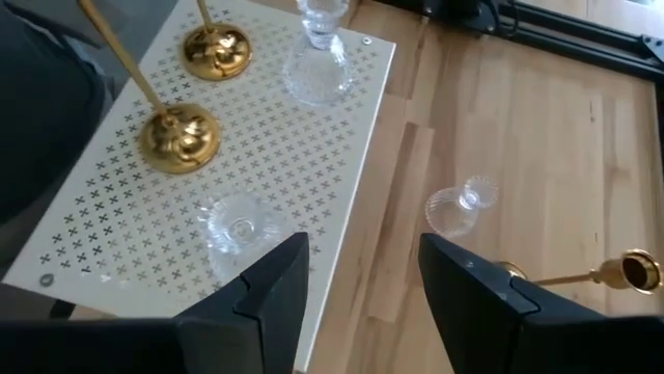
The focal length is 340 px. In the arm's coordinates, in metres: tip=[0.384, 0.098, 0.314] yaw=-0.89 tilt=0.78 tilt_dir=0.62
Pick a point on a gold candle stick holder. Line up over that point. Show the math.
Gold candle stick holder: at (633, 270)
Where the gripper would land: (330, 312)
Error right in the picture ≈ 0.228 m
Error up in the picture ≈ 0.020 m
Picture right, in the arm's axes = (cos(yaw), sin(yaw)) = (cos(-0.89), sin(-0.89)) = (0.629, -0.777)
Picture up, in the arm's axes = (-sin(yaw), cos(yaw)) = (0.777, 0.629)
Move = error right × picture right + error up × picture up = 0.228 × (0.629, -0.777) + 0.020 × (0.777, 0.629) = (0.159, -0.165) m
Target = tip + move = (0.384, 0.098) + (0.159, -0.165) = (0.543, -0.067) m
Distance to move = √(0.159² + (-0.165)²) = 0.229 m
Lined up to begin with (within 0.02 m)? 0.229 ≥ 0.02, so no
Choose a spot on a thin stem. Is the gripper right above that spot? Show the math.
Thin stem: at (116, 47)
Where the gripper would land: (330, 312)
Error right in the picture ≈ -0.136 m
Error up in the picture ≈ 0.123 m
Picture right, in the arm's axes = (cos(yaw), sin(yaw)) = (cos(-0.89), sin(-0.89)) = (0.629, -0.777)
Picture up, in the arm's axes = (-sin(yaw), cos(yaw)) = (0.777, 0.629)
Move = error right × picture right + error up × picture up = -0.136 × (0.629, -0.777) + 0.123 × (0.777, 0.629) = (0.010, 0.183) m
Target = tip + move = (0.384, 0.098) + (0.010, 0.183) = (0.394, 0.281) m
Distance to move = √(0.010² + 0.183²) = 0.183 m
Lined up (within 0.02 m)? 0.183 ≥ 0.02, so no
